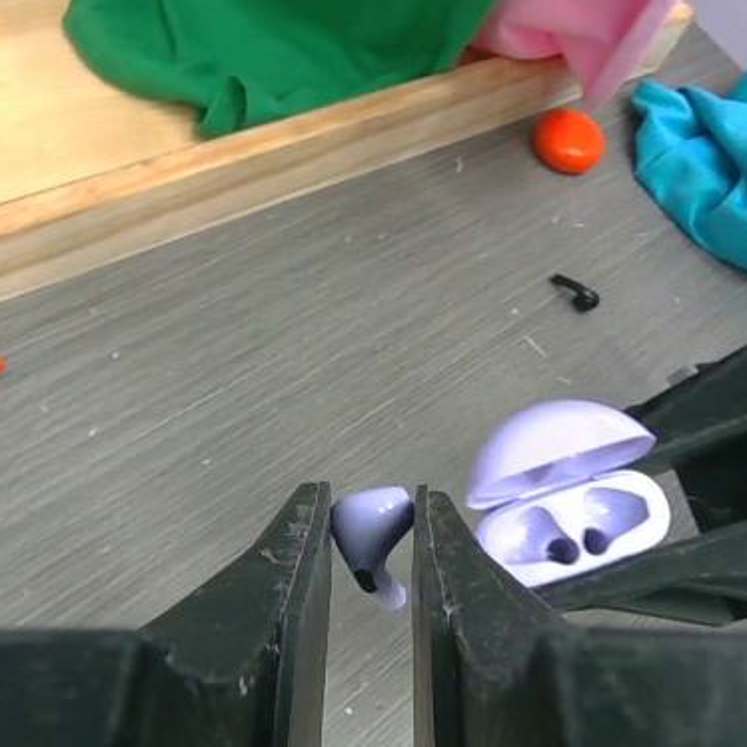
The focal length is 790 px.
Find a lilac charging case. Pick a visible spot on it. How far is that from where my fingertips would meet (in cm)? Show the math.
Where the fingertips would meet: at (363, 504), depth: about 14.9 cm
Lilac charging case: at (564, 502), depth: about 18.6 cm
Ahead = object depth - fingertip depth = 18.6 - 14.9 = 3.7 cm
Right of the fingertips: about 4.7 cm
Down from the fingertips: about 0.4 cm
Total distance = sqrt(ahead^2 + right^2 + down^2) = sqrt(3.7^2 + 4.7^2 + 0.4^2) = 6.0 cm
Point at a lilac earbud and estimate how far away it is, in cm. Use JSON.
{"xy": [372, 520], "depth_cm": 13.9}
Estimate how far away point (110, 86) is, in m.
0.448
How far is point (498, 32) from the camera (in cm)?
45.9
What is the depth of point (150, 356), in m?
0.387
